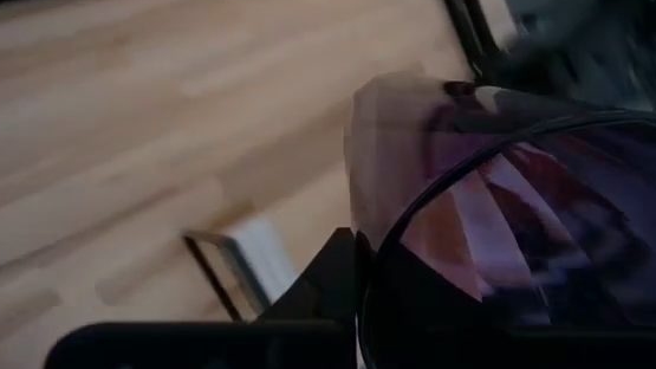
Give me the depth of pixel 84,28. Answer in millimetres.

410 mm

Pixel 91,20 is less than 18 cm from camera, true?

No

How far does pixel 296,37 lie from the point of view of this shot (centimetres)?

54.5 cm

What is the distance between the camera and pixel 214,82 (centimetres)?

48.3 cm

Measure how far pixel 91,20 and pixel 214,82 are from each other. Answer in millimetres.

145 mm

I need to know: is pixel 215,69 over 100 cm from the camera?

No

